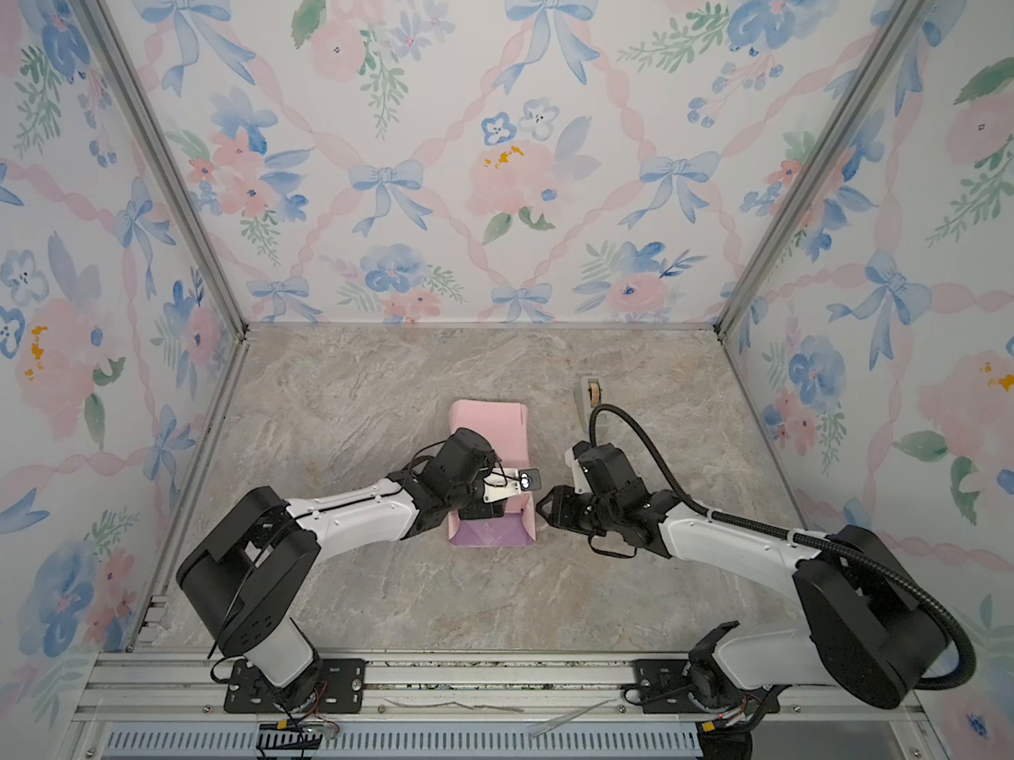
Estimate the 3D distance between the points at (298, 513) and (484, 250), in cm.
78.6
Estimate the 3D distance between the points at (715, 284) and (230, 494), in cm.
116.3
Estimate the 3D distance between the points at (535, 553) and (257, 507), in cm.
55.8
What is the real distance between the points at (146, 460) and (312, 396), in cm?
33.4
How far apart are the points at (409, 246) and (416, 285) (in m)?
0.11
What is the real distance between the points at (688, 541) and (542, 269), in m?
0.72
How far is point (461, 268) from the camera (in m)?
1.16
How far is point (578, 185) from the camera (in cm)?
101.4
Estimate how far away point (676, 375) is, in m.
1.16
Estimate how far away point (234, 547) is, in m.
0.47
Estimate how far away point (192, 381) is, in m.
1.08
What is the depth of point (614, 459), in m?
0.71
